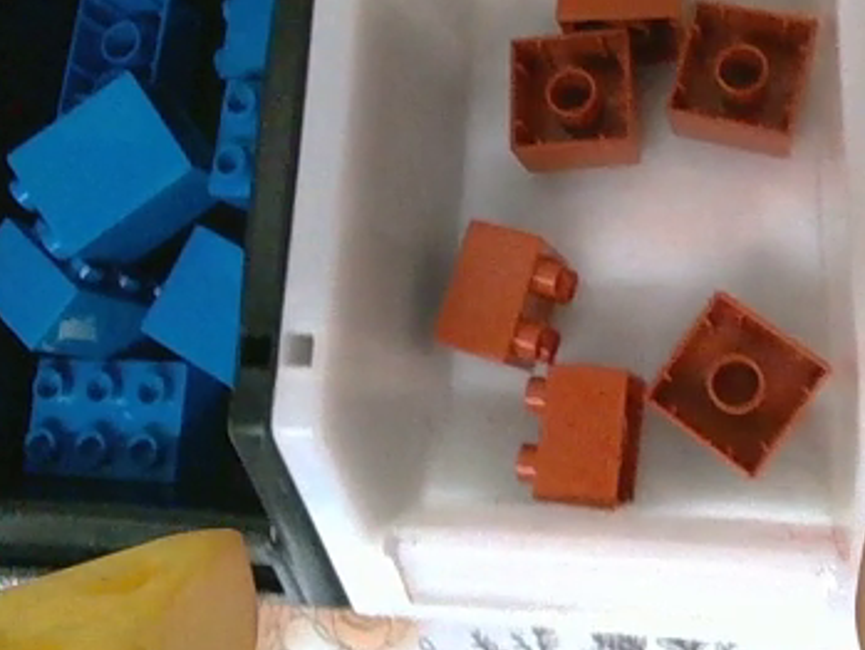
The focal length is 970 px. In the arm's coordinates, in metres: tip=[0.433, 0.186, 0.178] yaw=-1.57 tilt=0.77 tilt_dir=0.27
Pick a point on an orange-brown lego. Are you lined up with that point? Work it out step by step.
Orange-brown lego: at (739, 380)
Where the gripper would land if it went straight down: (690, 536)
Error right in the image ≈ 0.011 m
Error up in the image ≈ 0.034 m
Image right, in the arm's axes = (cos(yaw), sin(yaw)) = (cos(-1.57), sin(-1.57)) = (0.001, -1.000)
Image up, in the arm's axes = (-sin(yaw), cos(yaw)) = (1.000, 0.001)
Move = error right × image right + error up × image up = 0.011 × (0.001, -1.000) + 0.034 × (1.000, 0.001) = (0.034, -0.011) m
New position = tip + move = (0.433, 0.186) + (0.034, -0.011) = (0.467, 0.175) m
Length of the move = √(0.034² + (-0.011)²) = 0.036 m
Lined up (within 0.02 m)? 0.036 ≥ 0.02, so no
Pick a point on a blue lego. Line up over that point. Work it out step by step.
Blue lego: at (78, 308)
Where the gripper would land if it went straight down: (690, 536)
Error right in the image ≈ -0.151 m
Error up in the image ≈ 0.055 m
Image right, in the arm's axes = (cos(yaw), sin(yaw)) = (cos(-1.57), sin(-1.57)) = (0.001, -1.000)
Image up, in the arm's axes = (-sin(yaw), cos(yaw)) = (1.000, 0.001)
Move = error right × image right + error up × image up = -0.151 × (0.001, -1.000) + 0.055 × (1.000, 0.001) = (0.055, 0.151) m
New position = tip + move = (0.433, 0.186) + (0.055, 0.151) = (0.488, 0.337) m
Length of the move = √(0.055² + 0.151²) = 0.161 m
Lined up already (within 0.02 m)? 0.161 ≥ 0.02, so no
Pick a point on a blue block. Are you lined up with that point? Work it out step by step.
Blue block: at (110, 182)
Where the gripper would land if it went straight down: (690, 536)
Error right in the image ≈ -0.139 m
Error up in the image ≈ 0.085 m
Image right, in the arm's axes = (cos(yaw), sin(yaw)) = (cos(-1.57), sin(-1.57)) = (0.001, -1.000)
Image up, in the arm's axes = (-sin(yaw), cos(yaw)) = (1.000, 0.001)
Move = error right × image right + error up × image up = -0.139 × (0.001, -1.000) + 0.085 × (1.000, 0.001) = (0.085, 0.139) m
New position = tip + move = (0.433, 0.186) + (0.085, 0.139) = (0.518, 0.325) m
Length of the move = √(0.085² + 0.139²) = 0.163 m
Lined up (within 0.02 m)? 0.163 ≥ 0.02, so no
